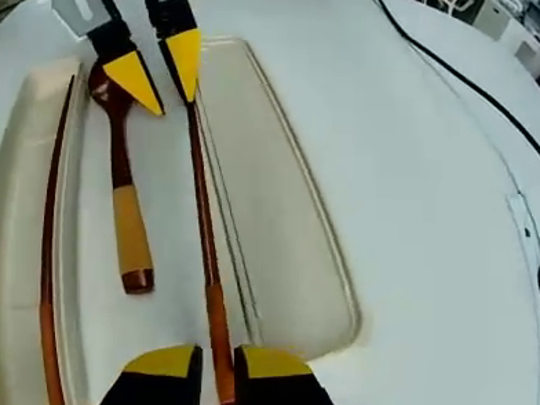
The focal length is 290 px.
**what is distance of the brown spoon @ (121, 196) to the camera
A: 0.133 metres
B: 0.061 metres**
A: 0.133 metres

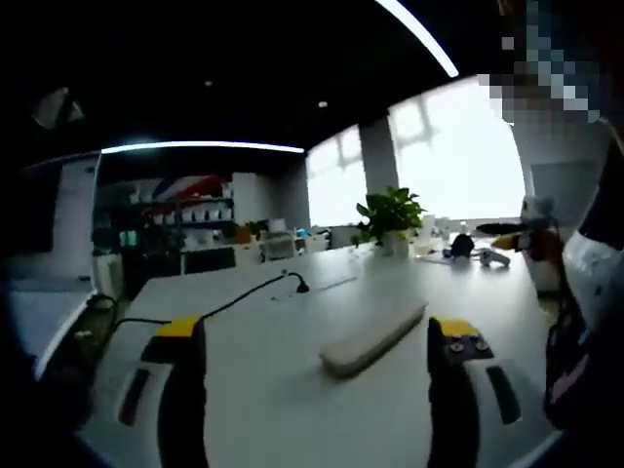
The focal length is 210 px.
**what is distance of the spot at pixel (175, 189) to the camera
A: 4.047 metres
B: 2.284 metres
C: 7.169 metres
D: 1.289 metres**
A: 4.047 metres

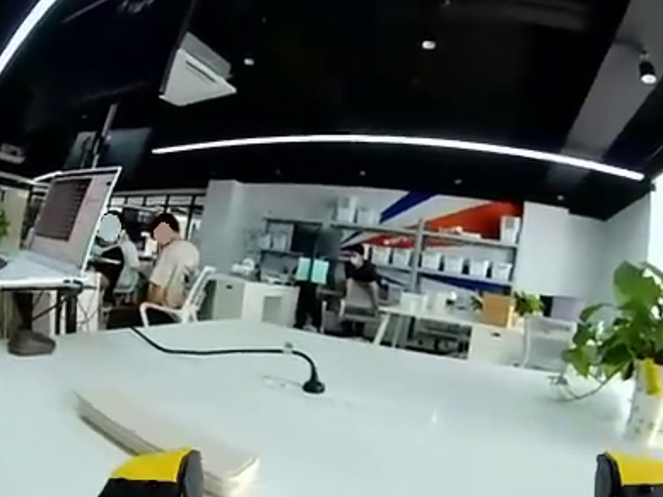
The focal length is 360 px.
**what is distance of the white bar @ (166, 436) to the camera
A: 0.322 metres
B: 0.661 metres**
A: 0.322 metres

